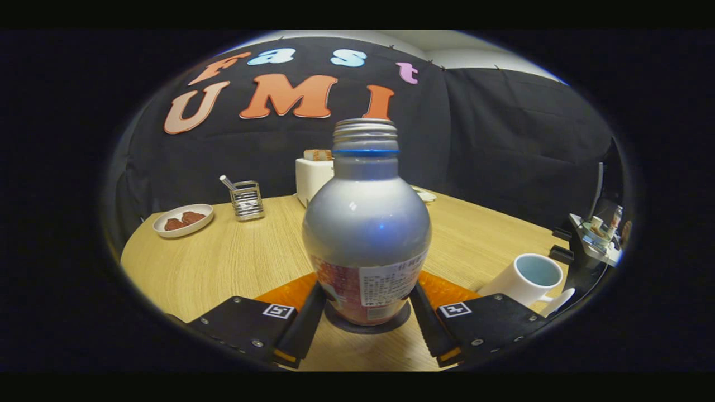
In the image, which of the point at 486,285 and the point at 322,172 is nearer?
the point at 486,285

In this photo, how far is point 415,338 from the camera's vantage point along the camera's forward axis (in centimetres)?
12.2

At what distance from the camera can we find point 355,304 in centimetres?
9.7

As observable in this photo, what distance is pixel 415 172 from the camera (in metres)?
0.697

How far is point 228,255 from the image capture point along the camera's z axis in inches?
8.65

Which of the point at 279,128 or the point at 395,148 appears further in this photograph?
the point at 279,128

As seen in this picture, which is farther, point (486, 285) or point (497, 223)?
point (497, 223)

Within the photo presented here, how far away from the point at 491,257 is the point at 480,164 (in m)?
0.504

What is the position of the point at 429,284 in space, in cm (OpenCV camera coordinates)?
(4.6, 5.9, 10.7)

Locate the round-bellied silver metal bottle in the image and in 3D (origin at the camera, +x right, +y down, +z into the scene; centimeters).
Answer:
(366,223), at (0.2, 0.7, 7.3)

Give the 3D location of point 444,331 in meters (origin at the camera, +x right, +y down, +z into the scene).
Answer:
(0.037, 0.062, 0.056)

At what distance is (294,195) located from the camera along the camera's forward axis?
1.748 ft

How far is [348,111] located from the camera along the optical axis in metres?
0.512

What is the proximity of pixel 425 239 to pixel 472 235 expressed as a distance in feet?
1.048

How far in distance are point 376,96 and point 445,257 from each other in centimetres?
59.3

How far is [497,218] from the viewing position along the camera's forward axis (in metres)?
0.423

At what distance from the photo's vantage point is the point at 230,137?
412 millimetres
